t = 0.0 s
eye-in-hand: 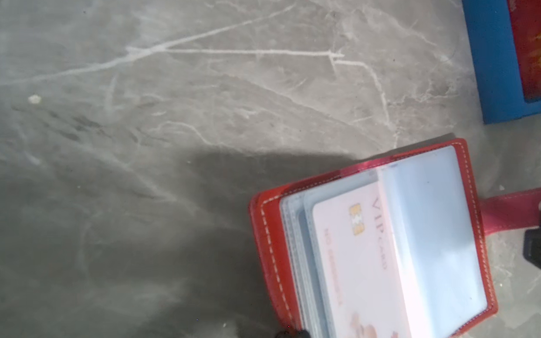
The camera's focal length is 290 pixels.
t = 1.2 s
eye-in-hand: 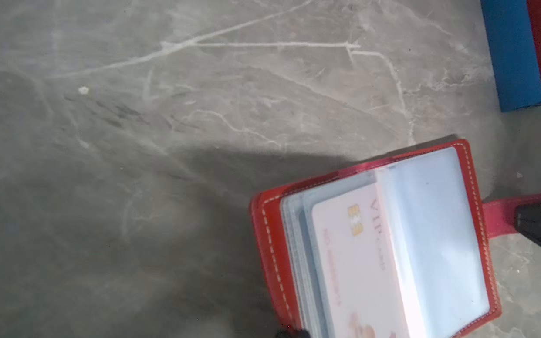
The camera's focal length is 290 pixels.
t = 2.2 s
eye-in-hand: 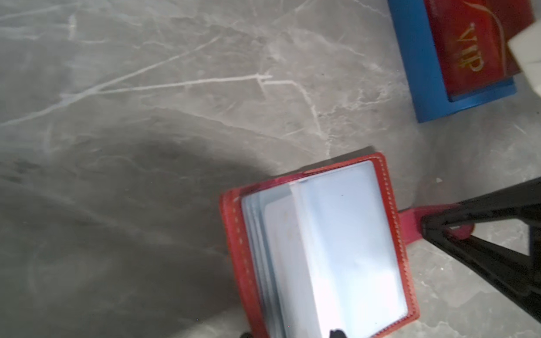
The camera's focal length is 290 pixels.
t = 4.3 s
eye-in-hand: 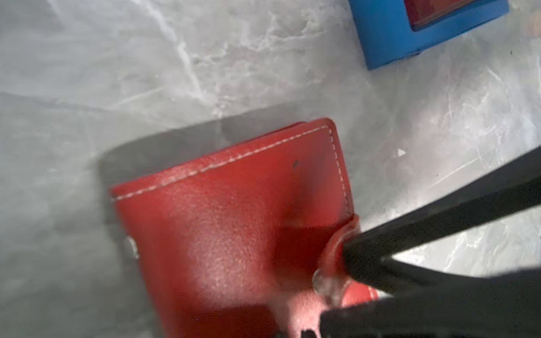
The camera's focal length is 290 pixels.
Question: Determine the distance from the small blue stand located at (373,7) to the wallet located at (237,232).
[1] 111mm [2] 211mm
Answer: 1

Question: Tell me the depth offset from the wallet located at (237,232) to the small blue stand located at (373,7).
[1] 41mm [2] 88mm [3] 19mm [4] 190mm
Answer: 1

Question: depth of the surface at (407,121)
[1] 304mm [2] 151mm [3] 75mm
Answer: 2

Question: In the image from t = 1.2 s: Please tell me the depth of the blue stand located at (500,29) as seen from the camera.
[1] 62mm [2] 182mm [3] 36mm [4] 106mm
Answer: 2

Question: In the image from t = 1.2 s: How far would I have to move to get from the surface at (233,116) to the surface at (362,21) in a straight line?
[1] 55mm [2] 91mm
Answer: 2

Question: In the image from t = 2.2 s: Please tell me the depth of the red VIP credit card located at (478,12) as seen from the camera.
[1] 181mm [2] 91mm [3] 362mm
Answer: 1

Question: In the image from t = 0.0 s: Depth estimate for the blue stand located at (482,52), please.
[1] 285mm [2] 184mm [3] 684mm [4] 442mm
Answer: 2

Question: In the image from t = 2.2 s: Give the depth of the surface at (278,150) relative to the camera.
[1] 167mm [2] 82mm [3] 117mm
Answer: 1

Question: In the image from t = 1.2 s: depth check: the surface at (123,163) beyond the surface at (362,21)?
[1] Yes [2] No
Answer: 2

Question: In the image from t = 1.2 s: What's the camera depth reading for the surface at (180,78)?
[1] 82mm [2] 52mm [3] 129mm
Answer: 3

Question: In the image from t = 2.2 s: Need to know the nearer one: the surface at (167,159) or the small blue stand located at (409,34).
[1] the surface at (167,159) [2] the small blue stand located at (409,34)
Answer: 1

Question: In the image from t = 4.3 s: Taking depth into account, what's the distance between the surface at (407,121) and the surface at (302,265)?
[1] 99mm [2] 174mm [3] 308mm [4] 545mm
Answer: 1

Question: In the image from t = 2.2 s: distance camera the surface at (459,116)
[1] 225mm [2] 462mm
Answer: 1

